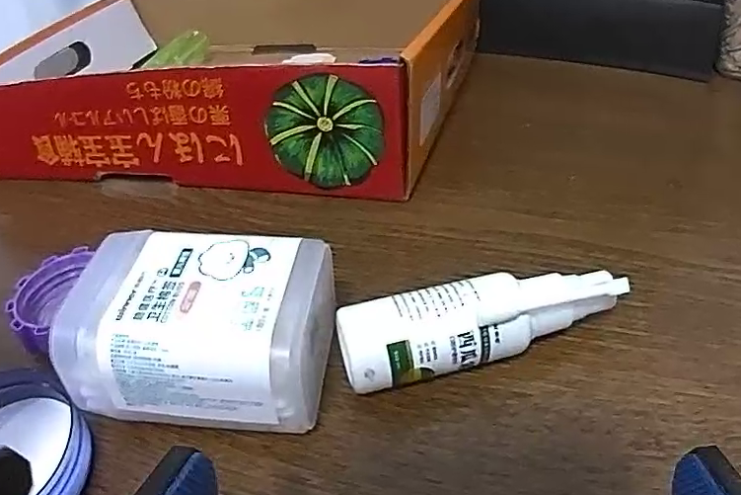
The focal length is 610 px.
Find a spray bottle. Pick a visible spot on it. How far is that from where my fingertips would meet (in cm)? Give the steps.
Where the fingertips would meet: pixel (452, 444), depth ≈ 12.9 cm
Spray bottle: pixel (456, 330), depth ≈ 18.3 cm
Forward = object depth − fingertip depth = 18.3 − 12.9 = 5.4 cm
Right of the fingertips ≈ 0.2 cm
Down from the fingertips ≈ -2.1 cm
Total distance = √(forward² + right² + down²) = √(5.4² + 0.2² + (-2.1)²) = 5.8 cm
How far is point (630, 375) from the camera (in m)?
0.198
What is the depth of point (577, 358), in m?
0.205
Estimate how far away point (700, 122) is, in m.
0.360
